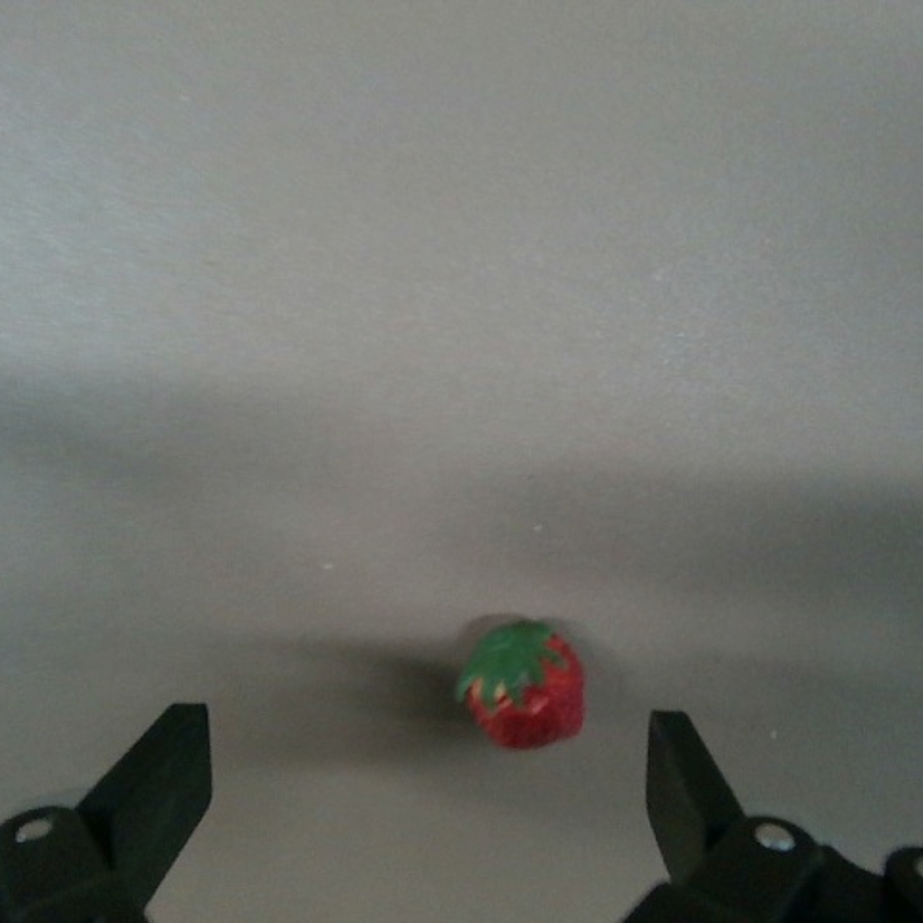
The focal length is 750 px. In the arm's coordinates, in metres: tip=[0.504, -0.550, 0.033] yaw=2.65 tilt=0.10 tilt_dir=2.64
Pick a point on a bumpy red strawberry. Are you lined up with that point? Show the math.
Bumpy red strawberry: pixel (520, 683)
Where the gripper would land: (425, 684)
Error right in the image: about 0.024 m
Error up in the image: about 0.006 m
Image right, in the arm's axes = (cos(yaw), sin(yaw)) = (cos(2.65), sin(2.65)) = (-0.882, 0.472)
Image up, in the arm's axes = (-sin(yaw), cos(yaw)) = (-0.472, -0.882)
Move = error right * image right + error up * image up = 0.024 * (-0.882, 0.472) + 0.006 * (-0.472, -0.882) = (-0.024, 0.006) m
Target = tip + move = (0.504, -0.550) + (-0.024, 0.006) = (0.480, -0.544) m
Length of the move = sqrt((-0.024)^2 + 0.006^2) = 0.025 m
Lined up (within 0.02 m)? 0.025 >= 0.02, so no
